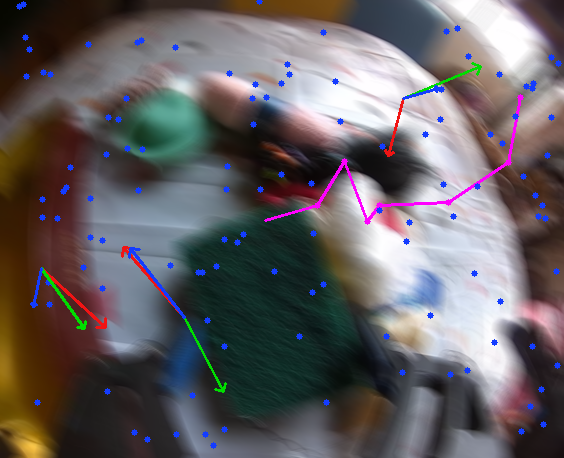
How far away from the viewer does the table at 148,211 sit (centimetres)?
~12.7 cm
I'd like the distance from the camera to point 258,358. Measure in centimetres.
~8.6 cm
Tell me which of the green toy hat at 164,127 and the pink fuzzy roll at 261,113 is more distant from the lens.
the pink fuzzy roll
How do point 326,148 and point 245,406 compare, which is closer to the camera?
point 245,406
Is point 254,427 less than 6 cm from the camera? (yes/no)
no
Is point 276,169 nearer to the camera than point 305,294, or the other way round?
point 305,294
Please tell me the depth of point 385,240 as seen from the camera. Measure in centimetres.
~10.0 cm
